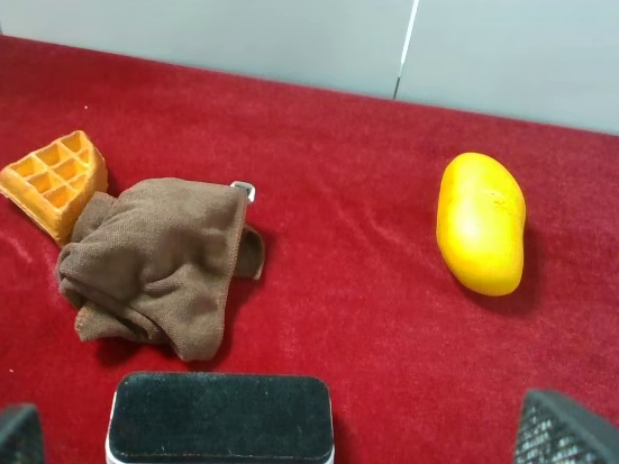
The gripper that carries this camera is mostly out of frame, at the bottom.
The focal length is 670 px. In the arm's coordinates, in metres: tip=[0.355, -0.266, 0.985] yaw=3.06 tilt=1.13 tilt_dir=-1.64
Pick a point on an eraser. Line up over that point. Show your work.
Eraser: at (221, 426)
Spot straight below the gripper: below the picture
Offset right in the picture ≈ -0.028 m
Offset up in the picture ≈ 0.116 m
Picture right, in the arm's axes = (cos(yaw), sin(yaw)) = (cos(3.06), sin(3.06)) = (-0.997, 0.082)
Picture up, in the arm's axes = (-sin(yaw), cos(yaw)) = (-0.082, -0.997)
Move = offset right * picture right + offset up * picture up = -0.028 * (-0.997, 0.082) + 0.116 * (-0.082, -0.997) = (0.018, -0.118) m
Target = tip + move = (0.355, -0.266) + (0.018, -0.118) = (0.373, -0.384) m
Length of the move = sqrt(0.018^2 + (-0.118)^2) = 0.119 m
Already lined up (within 0.02 m)? 0.119 >= 0.02, so no
